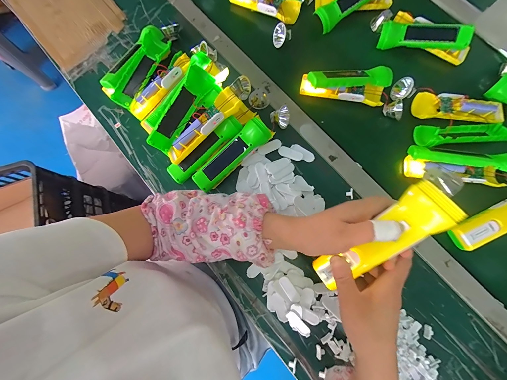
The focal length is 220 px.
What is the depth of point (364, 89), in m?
0.422
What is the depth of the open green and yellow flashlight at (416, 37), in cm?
46.1
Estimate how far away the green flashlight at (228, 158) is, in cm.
41.2
